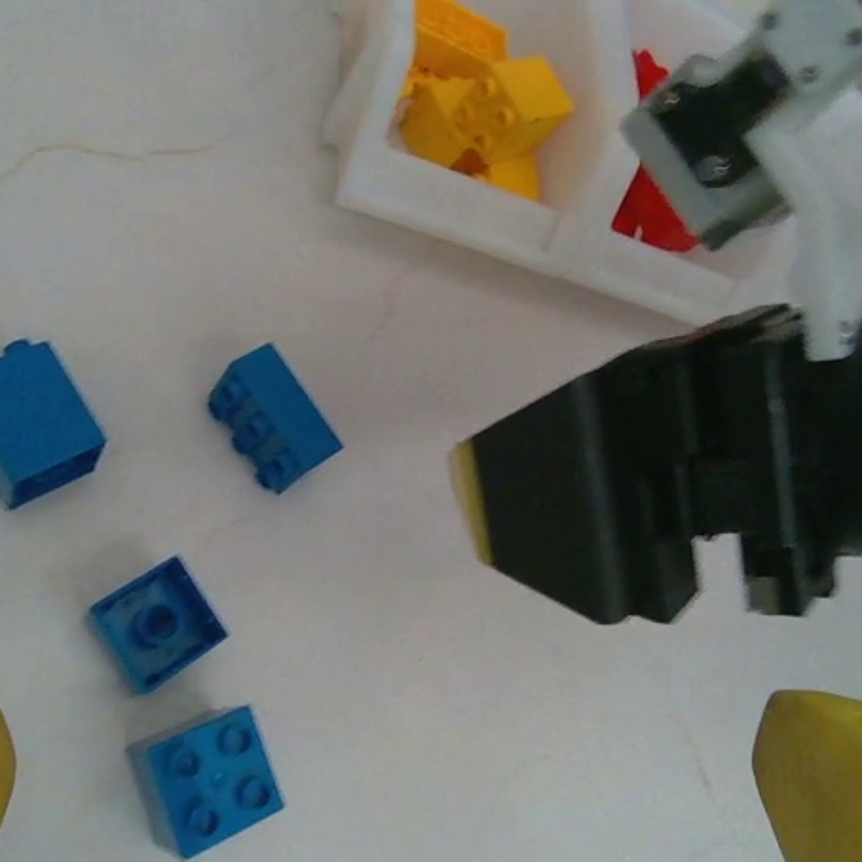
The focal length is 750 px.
Question: Suppose the camera faces due south. Is the blue brick seen at 281,431 on the east or west side of the yellow brick seen at 517,103? Format: JSON
Answer: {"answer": "east"}

Question: Ranked by vertical place in the image, with rank 1 nearest the top edge, which of the yellow brick seen at 517,103 or the lego seen at 206,779 has the lower-numbered rank? Format: JSON
Answer: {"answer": "the yellow brick"}

Question: If a portrait-mode effect kept the foreground crisp and blurred the background, which of the lego seen at 206,779 or the yellow brick seen at 517,103 would end up sharper? Format: JSON
Answer: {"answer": "the lego"}

Question: Is less or more of the blue brick seen at 281,431 found on the photo's left half than on its right half? Format: JSON
Answer: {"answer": "more"}

Question: If the picture were rotated 90 degrees to the left, would the yellow brick seen at 517,103 sit below or above the lego seen at 206,779? Format: JSON
Answer: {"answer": "above"}

